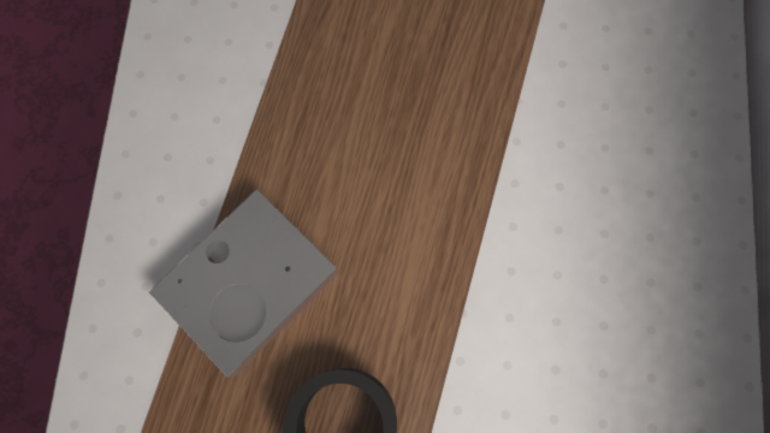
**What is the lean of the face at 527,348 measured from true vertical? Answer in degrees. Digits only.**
90

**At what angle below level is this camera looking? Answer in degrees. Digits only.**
78

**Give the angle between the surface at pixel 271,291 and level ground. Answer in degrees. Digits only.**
0

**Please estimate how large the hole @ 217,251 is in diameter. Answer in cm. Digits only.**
2

